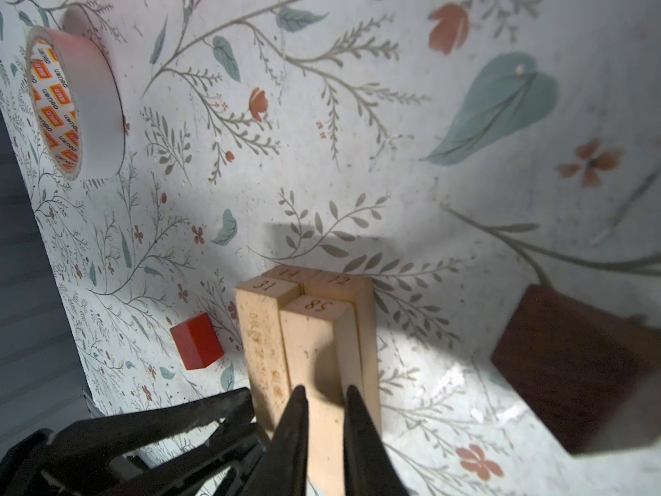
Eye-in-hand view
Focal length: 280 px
Determine the distance from pixel (160, 103) to the tan oblongs @ (262, 334).
(A) 290 millimetres (B) 140 millimetres
(B)
Given the tan oblongs @ (262, 334) and pixel (441, 175), return the one closer to the camera.
(A) the tan oblongs @ (262, 334) (B) pixel (441, 175)
(B)
How much distance lies between pixel (12, 87) and pixel (655, 328), point to point?
(A) 528 millimetres (B) 841 millimetres (C) 1341 millimetres (D) 331 millimetres
(A)
Which has more distance from the camera: pixel (12, 87) or pixel (36, 337)?
(A) pixel (36, 337) (B) pixel (12, 87)
(A)
